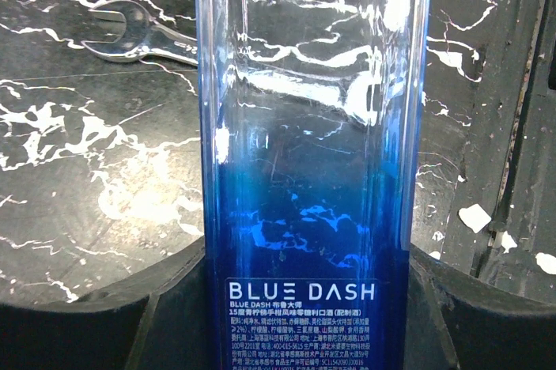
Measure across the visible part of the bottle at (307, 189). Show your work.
Real size ≈ 5.7 cm
Edges: (203, 189), (413, 189)
Size in the image = 413 - 203 = 210 px
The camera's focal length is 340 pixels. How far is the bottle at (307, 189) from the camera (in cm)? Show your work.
Distance from the camera = focal length × real size / size in the image = 340 × 5.7 / 210 = 9.2 cm
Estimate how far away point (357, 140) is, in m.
0.091
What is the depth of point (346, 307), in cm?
9.4
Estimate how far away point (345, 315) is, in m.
0.094
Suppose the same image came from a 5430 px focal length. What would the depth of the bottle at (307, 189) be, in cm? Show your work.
Distance from the camera = focal length × real size / size in the image = 5430 × 5.7 / 210 = 147.4 cm
